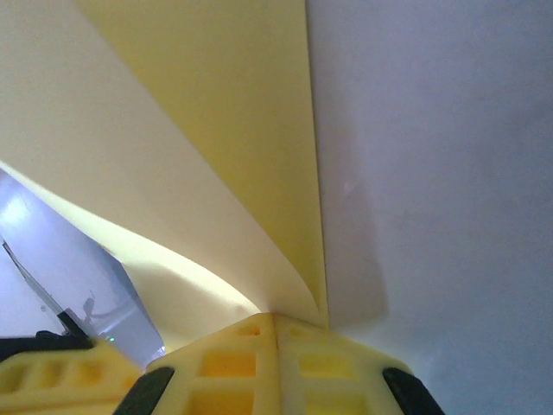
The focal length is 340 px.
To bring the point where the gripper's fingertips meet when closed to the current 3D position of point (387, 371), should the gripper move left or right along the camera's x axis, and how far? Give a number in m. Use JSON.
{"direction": "right", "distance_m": 0.019}

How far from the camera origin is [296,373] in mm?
62

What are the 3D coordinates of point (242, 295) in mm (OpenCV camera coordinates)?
(-10, 26, 101)

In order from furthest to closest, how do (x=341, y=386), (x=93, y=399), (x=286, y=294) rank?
(x=93, y=399)
(x=286, y=294)
(x=341, y=386)

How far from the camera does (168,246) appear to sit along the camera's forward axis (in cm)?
11.4

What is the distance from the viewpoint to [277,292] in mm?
89

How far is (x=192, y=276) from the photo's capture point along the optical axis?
11.4cm

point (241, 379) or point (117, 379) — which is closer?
point (241, 379)

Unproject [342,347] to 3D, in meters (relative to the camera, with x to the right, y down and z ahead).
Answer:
(0.014, 0.030, 0.072)

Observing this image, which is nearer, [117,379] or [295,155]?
[295,155]

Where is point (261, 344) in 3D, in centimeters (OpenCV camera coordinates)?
(-0.3, 2.9, 7.2)

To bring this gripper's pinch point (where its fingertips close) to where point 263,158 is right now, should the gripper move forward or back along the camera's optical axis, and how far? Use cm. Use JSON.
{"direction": "back", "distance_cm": 2.5}

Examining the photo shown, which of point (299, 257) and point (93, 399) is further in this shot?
point (93, 399)

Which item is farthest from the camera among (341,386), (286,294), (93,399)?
(93,399)

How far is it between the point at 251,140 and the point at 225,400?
48 mm

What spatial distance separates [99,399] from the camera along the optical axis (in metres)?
0.113

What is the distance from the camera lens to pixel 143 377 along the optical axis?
0.061 meters

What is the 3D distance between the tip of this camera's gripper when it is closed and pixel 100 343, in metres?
0.082

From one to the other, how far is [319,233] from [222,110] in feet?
0.104

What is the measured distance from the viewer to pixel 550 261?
0.048 m

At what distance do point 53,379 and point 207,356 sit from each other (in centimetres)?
8.7

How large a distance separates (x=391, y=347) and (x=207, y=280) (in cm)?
5.9

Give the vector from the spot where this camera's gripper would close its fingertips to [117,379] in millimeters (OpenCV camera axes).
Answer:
(-57, 28, 26)

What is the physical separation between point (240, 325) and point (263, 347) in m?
0.012

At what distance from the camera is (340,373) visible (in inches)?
2.76

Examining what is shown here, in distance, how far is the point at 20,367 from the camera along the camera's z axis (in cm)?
11.8
